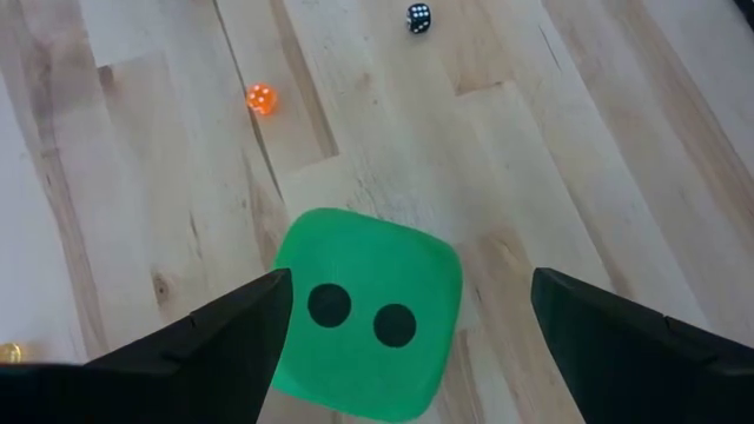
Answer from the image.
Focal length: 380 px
<question>Tell me the sideways offset of the orange die at (260, 94) relative to the end effector. Measure in meters.</question>
<answer>left: 0.086</answer>
<question>Which way should the end effector shift to line up with the green die at (375, 270), left or right?</question>
<answer>left</answer>
<question>Tell me how much farther the gripper must advance to line up with the green die at (375, 270). Measure in meters. Number only.</question>
<answer>0.040</answer>
<question>What distance along the pointing axis separates the jaws from the orange die at (260, 94) (meters)? Number only.</question>
<answer>0.154</answer>
<question>Vertical offset of the orange die at (260, 94) w.r.t. gripper axis, gripper frame. Measure in meters.</question>
<answer>up: 0.045</answer>
